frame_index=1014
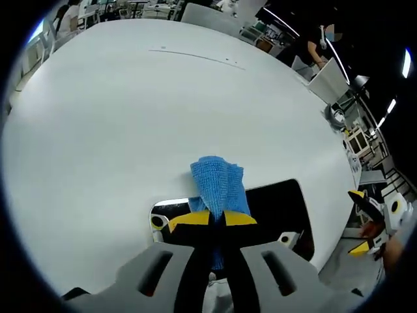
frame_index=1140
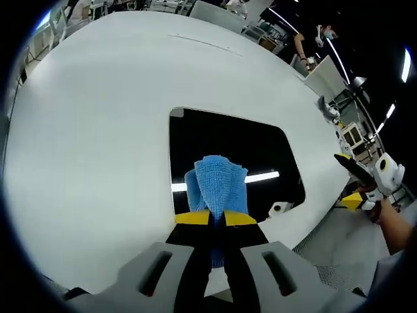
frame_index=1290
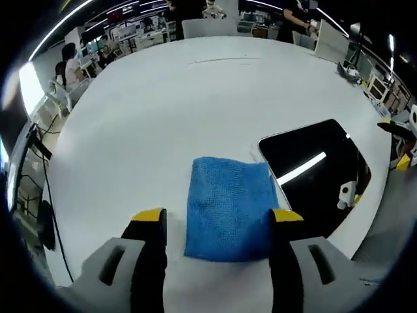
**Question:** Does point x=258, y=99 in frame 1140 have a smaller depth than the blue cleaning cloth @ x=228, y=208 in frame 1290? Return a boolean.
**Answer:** False

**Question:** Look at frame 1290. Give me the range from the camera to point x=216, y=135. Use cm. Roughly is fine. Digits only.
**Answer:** 19

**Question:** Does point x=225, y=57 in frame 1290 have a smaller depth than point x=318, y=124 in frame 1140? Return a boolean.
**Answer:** True

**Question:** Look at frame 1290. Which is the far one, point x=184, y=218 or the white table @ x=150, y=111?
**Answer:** white table @ x=150, y=111

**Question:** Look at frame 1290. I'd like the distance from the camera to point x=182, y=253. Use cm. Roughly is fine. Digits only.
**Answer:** 11

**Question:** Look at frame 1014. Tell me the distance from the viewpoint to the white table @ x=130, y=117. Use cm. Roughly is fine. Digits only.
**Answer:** 15

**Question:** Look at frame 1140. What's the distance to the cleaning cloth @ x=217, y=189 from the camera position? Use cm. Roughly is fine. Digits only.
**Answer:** 13

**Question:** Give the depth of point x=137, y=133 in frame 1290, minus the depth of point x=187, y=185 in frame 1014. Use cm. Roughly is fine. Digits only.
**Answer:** 6

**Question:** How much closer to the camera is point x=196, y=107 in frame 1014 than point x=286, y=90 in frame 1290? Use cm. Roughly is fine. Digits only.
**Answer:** 7

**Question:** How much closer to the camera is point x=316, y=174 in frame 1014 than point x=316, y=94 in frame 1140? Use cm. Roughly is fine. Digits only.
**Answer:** 71

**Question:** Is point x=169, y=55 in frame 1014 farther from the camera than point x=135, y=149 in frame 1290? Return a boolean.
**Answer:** True

